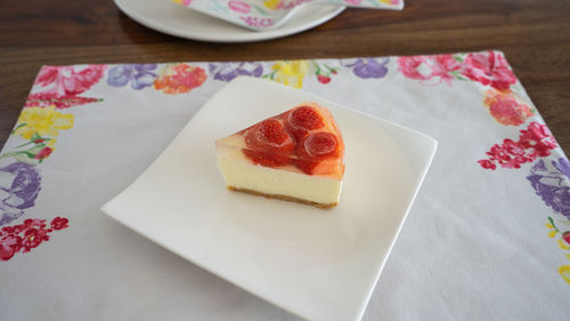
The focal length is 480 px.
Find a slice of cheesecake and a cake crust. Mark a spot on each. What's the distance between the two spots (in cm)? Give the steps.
Slice of cheesecake: at (286, 157), depth ≈ 35.8 cm
Cake crust: at (283, 198), depth ≈ 37.7 cm
Gap in the image plane ≈ 3.2 cm
Depth gap = 37.7 − 35.8 = 1.9 cm
Distance = √(gap in the image plane² + depth gap²) = √(3.2² + 1.9²) = 3.7 cm
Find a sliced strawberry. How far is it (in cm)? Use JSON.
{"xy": [266, 158], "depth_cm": 36.3}
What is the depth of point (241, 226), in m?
0.350
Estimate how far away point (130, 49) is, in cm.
53.0
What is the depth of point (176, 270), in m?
0.342
